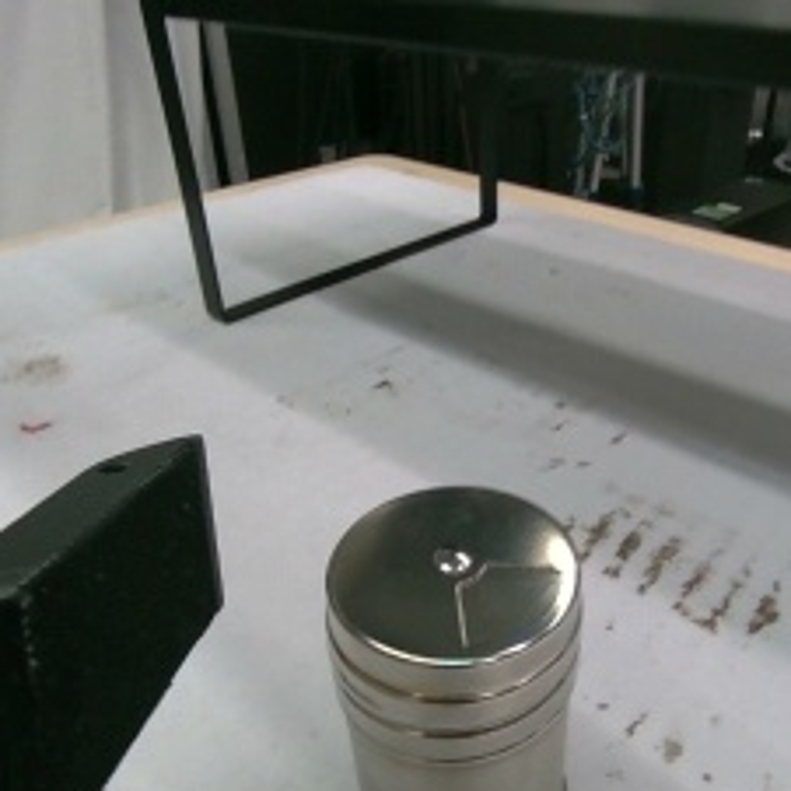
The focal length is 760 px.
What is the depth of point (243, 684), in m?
0.20
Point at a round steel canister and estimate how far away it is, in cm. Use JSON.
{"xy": [453, 568], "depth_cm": 12.2}
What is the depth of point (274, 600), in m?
0.22
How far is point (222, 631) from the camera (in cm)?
21.0
